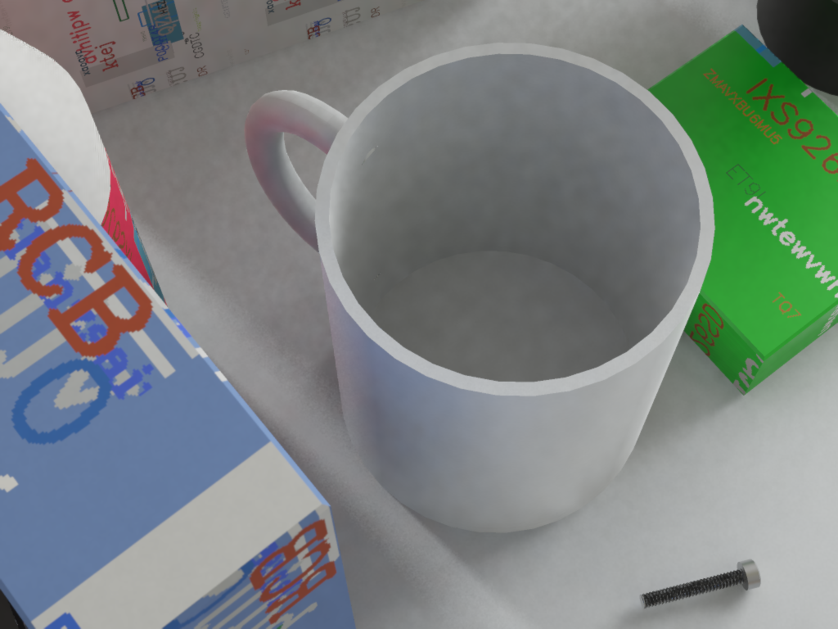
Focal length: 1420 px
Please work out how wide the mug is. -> 9.0 cm
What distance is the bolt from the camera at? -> 37.0 cm
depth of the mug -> 40.8 cm
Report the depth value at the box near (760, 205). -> 39.1 cm
